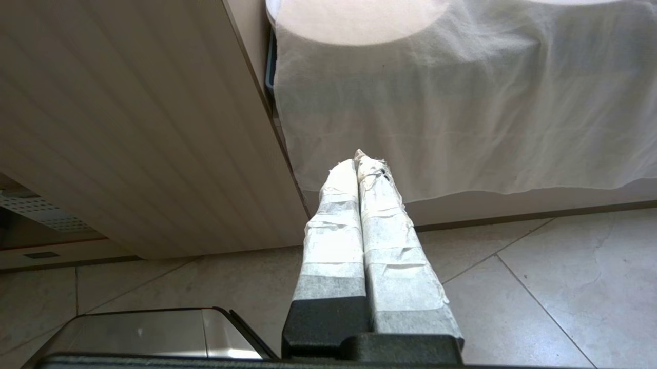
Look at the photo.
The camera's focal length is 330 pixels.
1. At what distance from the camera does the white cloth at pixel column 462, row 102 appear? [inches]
Approx. 16 in.
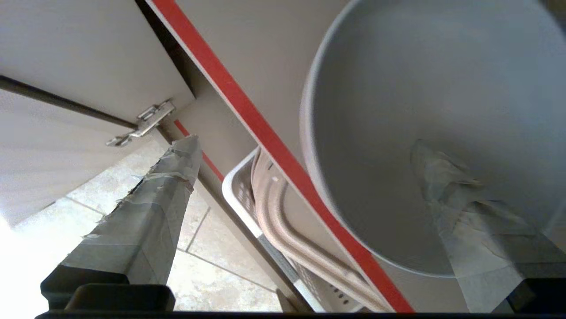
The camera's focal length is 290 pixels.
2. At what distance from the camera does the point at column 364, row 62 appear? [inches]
Approx. 4 in.
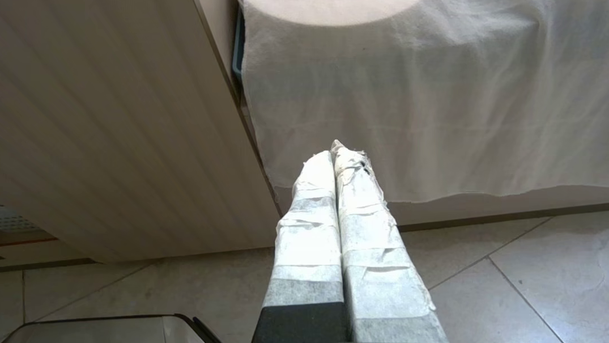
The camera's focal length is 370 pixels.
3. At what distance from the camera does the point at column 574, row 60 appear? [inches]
Approx. 16 in.
